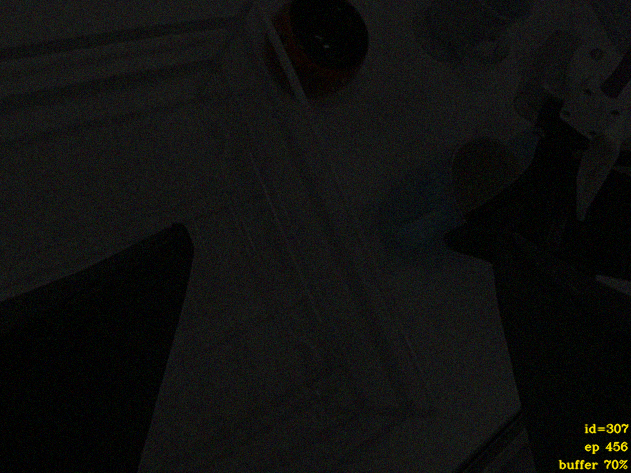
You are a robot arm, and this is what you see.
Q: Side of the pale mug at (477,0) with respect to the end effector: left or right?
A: I'm going with right.
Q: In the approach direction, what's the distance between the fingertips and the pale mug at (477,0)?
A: Approx. 0.352 metres.
